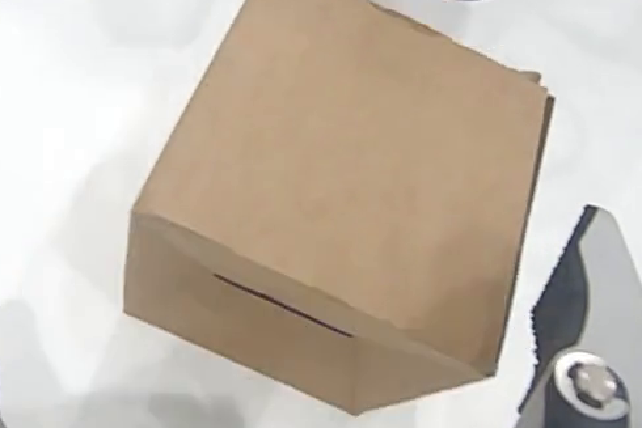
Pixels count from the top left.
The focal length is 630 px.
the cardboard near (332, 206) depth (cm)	13.3
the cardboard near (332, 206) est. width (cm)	8.1
